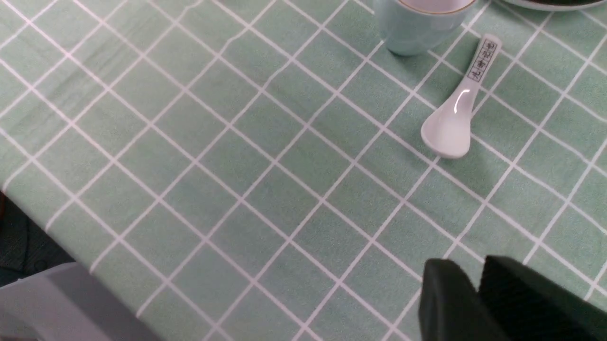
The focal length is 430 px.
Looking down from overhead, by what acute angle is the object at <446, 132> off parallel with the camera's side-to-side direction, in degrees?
around 55 degrees
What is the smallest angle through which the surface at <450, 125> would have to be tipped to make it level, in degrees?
around 22 degrees
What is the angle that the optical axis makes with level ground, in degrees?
around 73 degrees
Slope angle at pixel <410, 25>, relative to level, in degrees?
around 82 degrees
